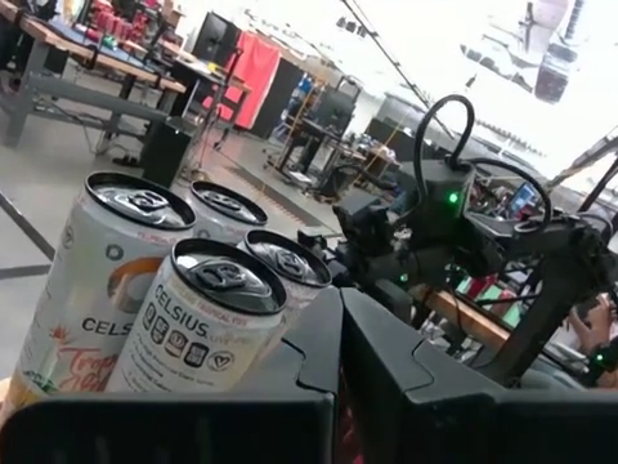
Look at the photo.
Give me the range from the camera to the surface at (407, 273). 16 inches.
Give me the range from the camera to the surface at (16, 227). 82 inches.
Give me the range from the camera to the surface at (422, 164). 17 inches.
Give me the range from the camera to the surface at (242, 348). 6 inches.
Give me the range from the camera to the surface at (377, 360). 3 inches.
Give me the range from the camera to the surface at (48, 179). 105 inches.
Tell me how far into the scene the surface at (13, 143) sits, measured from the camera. I'd estimate 113 inches.
